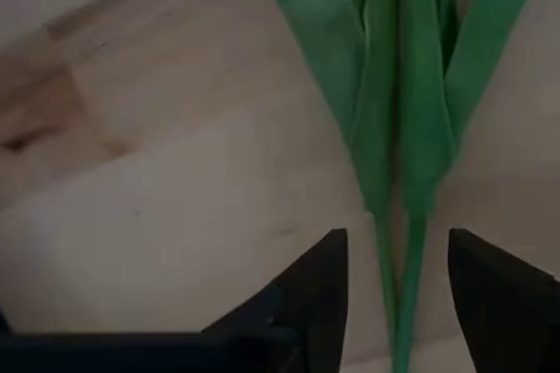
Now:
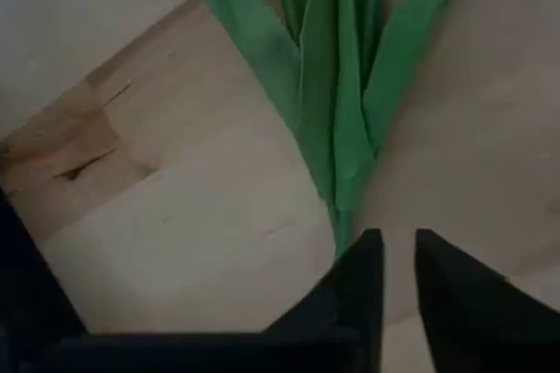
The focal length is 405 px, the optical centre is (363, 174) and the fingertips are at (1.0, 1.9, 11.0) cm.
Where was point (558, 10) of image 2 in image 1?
out of view
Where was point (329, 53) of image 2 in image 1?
[390, 33]
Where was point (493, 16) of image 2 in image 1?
out of view
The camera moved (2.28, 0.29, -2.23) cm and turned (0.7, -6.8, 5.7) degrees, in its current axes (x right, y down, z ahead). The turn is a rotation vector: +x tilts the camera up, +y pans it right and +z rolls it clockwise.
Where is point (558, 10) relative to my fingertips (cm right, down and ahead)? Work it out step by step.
Same point in image 1: out of view, so can't triangulate
Estimated depth ≈ 12.4 cm
Right of the camera = (x − centre x) × depth / focal length = (558 − 363) × 12.4 / 405 = 6.0 cm
Down from the camera = (y − centre y) × depth / focal length = (10 − 174) × 12.4 / 405 = -5.0 cm
Offset = (right, down, depth) − fingertips = (6.0, -5.0, 12.4) − (1.0, 1.9, 11.0) = (5.0, -6.9, 1.4) cm
Is that point where the fingertips would close? no
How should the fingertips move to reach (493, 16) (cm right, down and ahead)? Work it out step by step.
Same point in image 1: out of view, so can't triangulate
Estimated depth ≈ 12.8 cm
Right of the camera = (x − centre x) × depth / focal length = (493 − 363) × 12.8 / 405 = 4.1 cm
Down from the camera = (y − centre y) × depth / focal length = (16 − 174) × 12.8 / 405 = -5.0 cm
Offset = (right, down, depth) − fingertips = (4.1, -5.0, 12.8) − (1.0, 1.9, 11.0) = (3.1, -6.9, 1.8) cm
Is that point where the fingertips would close? no
